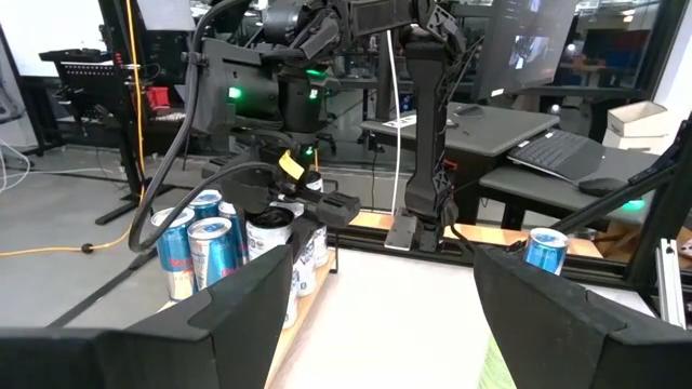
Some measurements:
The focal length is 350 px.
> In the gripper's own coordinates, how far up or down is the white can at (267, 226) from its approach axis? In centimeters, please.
down by 11.0 cm
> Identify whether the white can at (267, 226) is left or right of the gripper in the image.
left
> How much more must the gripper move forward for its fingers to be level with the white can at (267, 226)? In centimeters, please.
26.5 cm
